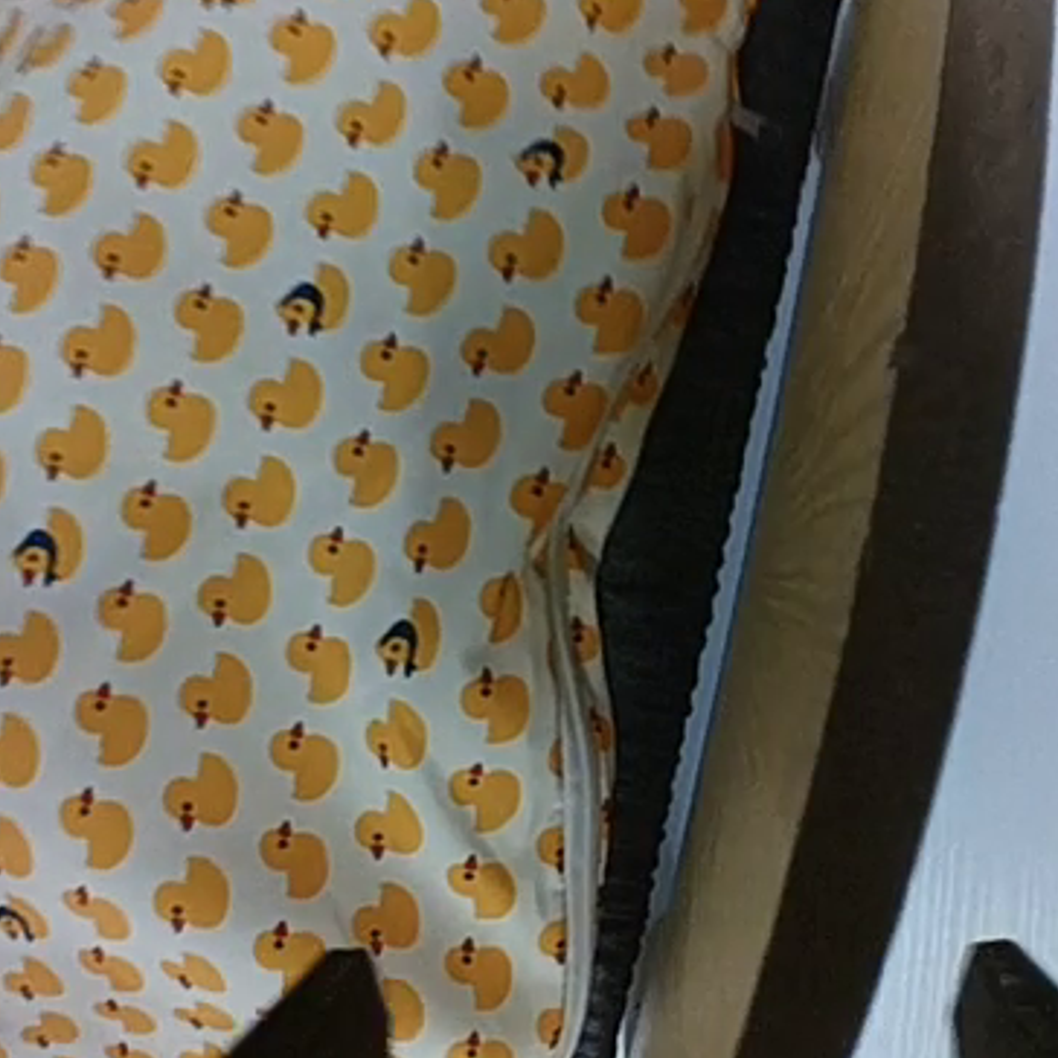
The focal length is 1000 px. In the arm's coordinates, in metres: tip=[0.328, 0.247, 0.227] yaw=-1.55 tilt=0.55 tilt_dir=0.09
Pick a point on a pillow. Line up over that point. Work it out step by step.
Pillow: pixel (236, 280)
Where the gripper would land: (700, 753)
Gap right in the image ≈ -0.098 m
Gap up in the image ≈ 0.110 m
Image right, in the arm's axes = (cos(yaw), sin(yaw)) = (cos(-1.55), sin(-1.55)) = (0.021, -1.000)
Image up, in the arm's axes = (-sin(yaw), cos(yaw)) = (1.000, 0.021)
Move = gap right × image right + gap up × image up = -0.098 × (0.021, -1.000) + 0.110 × (1.000, 0.021) = (0.108, 0.100) m
New position = tip + move = (0.328, 0.247) + (0.108, 0.100) = (0.436, 0.347) m
Distance to move = √(0.108² + 0.100²) = 0.147 m
Lined up before the move (within 0.02 m)? 0.147 ≥ 0.02, so no
